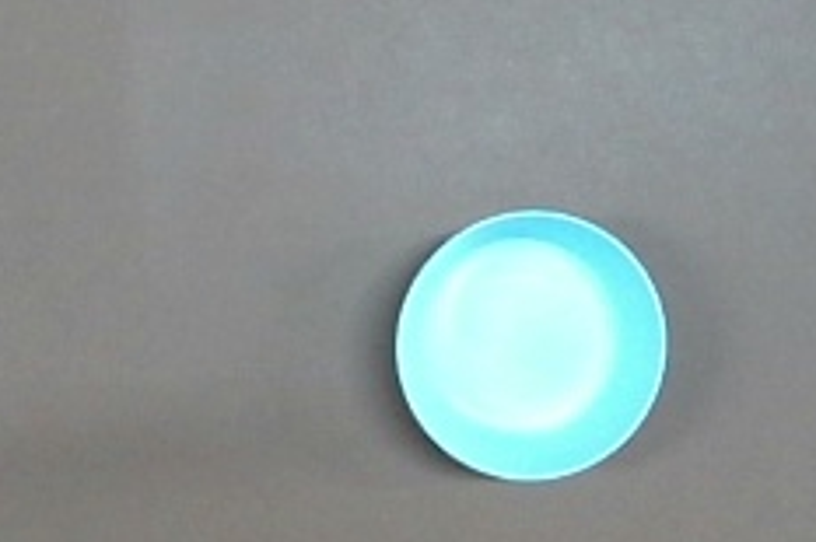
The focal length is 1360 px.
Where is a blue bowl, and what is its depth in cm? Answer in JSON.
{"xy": [534, 316], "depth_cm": 63.7}
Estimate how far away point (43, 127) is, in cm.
62.3
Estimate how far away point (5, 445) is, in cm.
64.1
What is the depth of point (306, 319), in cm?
63.6
